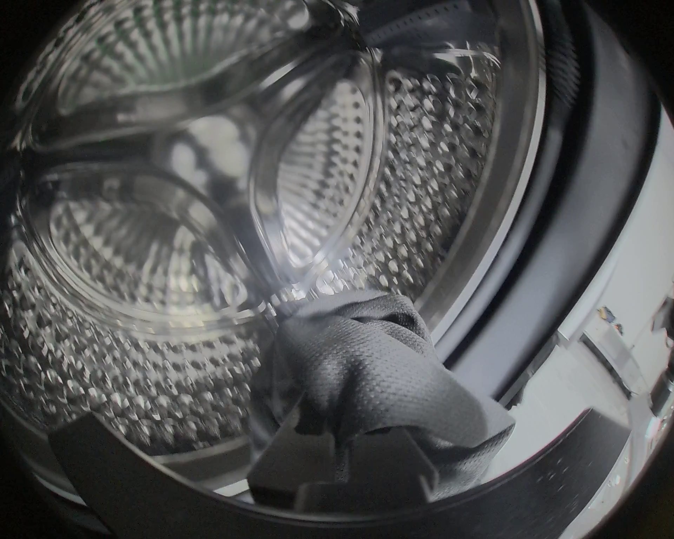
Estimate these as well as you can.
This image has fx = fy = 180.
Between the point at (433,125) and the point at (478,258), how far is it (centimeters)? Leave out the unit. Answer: 18.5
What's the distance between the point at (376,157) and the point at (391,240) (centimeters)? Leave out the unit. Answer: 14.4
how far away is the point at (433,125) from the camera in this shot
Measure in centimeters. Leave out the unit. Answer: 17.8
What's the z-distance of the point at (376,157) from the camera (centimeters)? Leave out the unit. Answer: 27.3
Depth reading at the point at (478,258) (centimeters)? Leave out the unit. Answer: 11.9
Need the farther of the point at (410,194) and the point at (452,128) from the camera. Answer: point at (410,194)
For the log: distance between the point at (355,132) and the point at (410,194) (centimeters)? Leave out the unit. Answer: 15.0
